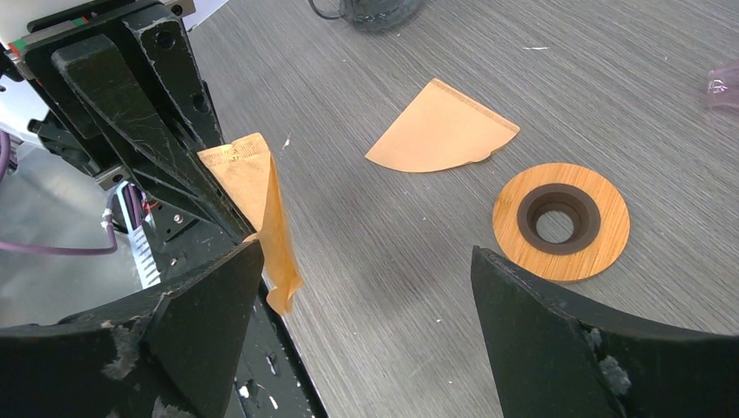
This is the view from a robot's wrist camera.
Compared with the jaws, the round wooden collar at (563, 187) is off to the right.
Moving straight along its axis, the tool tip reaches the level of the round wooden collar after 13 cm.
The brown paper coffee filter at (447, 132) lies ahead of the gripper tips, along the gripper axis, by 22 cm.
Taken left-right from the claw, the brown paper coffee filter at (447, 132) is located 8 cm right.
